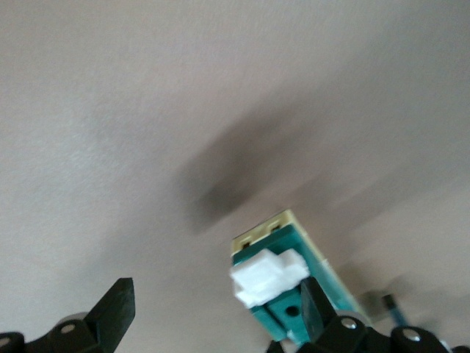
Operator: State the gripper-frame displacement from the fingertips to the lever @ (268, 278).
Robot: Right: 2.8cm, up: 0.7cm, back: 1.2cm.
